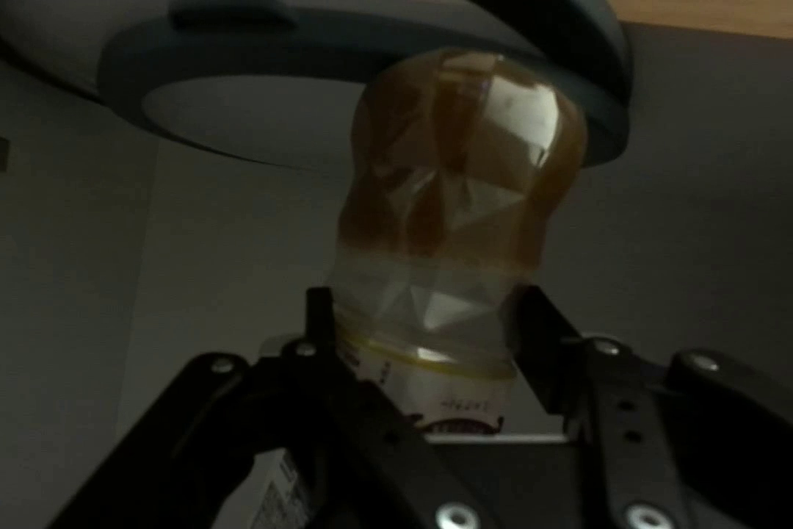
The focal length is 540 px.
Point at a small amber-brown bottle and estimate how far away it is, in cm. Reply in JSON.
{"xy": [462, 162], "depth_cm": 14.7}
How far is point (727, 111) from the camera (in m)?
0.230
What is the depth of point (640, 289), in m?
0.430
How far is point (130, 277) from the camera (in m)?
0.460
